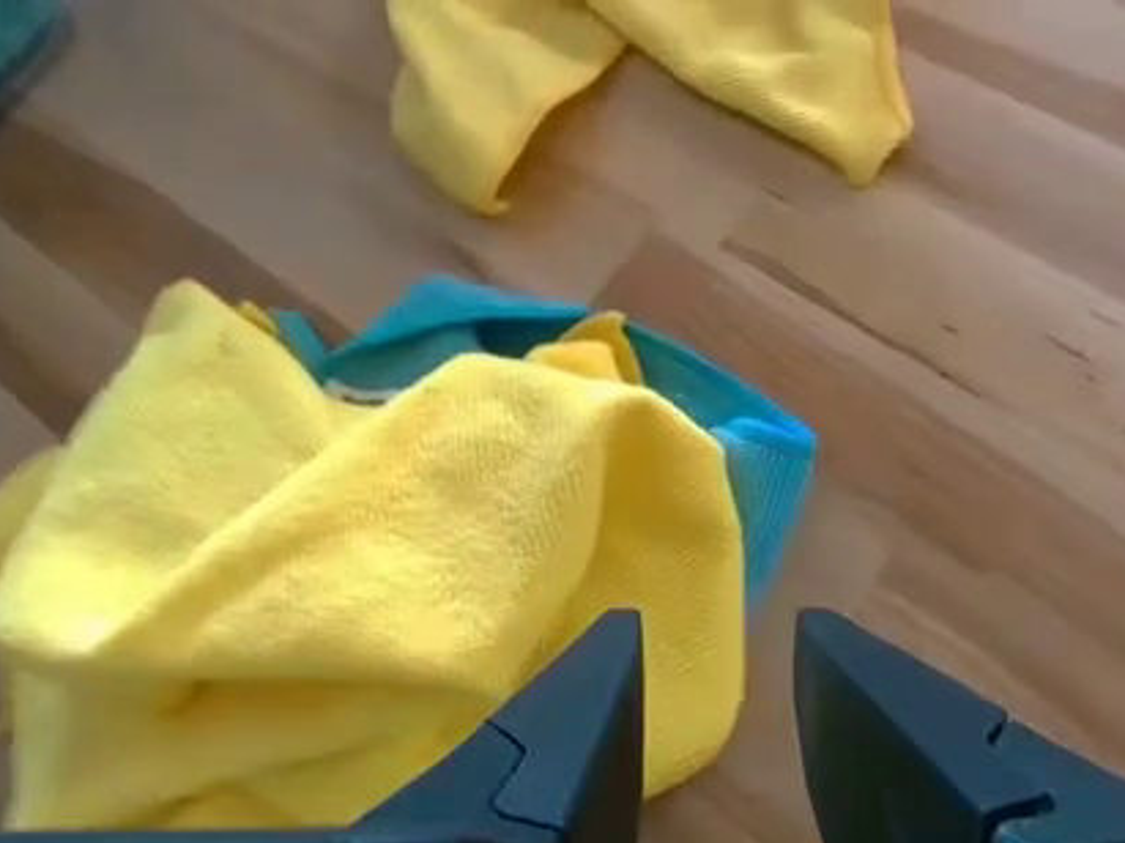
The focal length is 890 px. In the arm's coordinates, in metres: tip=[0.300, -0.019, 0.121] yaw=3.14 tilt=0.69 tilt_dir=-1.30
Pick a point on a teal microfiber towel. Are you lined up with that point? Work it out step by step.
Teal microfiber towel: at (450, 318)
Spot straight below the gripper: (797, 709)
Gap right in the image: about -0.093 m
Gap up in the image: about 0.110 m
Image right, in the arm's axes = (cos(yaw), sin(yaw)) = (cos(3.14), sin(3.14)) = (-1.000, 0.002)
Image up, in the arm's axes = (-sin(yaw), cos(yaw)) = (-0.002, -1.000)
Move = gap right * image right + gap up * image up = -0.093 * (-1.000, 0.002) + 0.110 * (-0.002, -1.000) = (0.093, -0.110) m
New position = tip + move = (0.300, -0.019) + (0.093, -0.110) = (0.393, -0.129) m
Length of the move = sqrt(0.093^2 + (-0.110)^2) = 0.144 m
Lined up (within 0.02 m)? 0.144 >= 0.02, so no
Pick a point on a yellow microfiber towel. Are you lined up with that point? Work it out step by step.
Yellow microfiber towel: at (280, 576)
Spot straight below the gripper: (797, 709)
Gap right in the image: about -0.106 m
Gap up in the image: about 0.025 m
Image right, in the arm's axes = (cos(yaw), sin(yaw)) = (cos(3.14), sin(3.14)) = (-1.000, 0.002)
Image up, in the arm's axes = (-sin(yaw), cos(yaw)) = (-0.002, -1.000)
Move = gap right * image right + gap up * image up = -0.106 * (-1.000, 0.002) + 0.025 * (-0.002, -1.000) = (0.106, -0.025) m
New position = tip + move = (0.300, -0.019) + (0.106, -0.025) = (0.406, -0.044) m
Length of the move = sqrt(0.106^2 + (-0.025)^2) = 0.109 m
Lined up (within 0.02 m)? 0.109 >= 0.02, so no
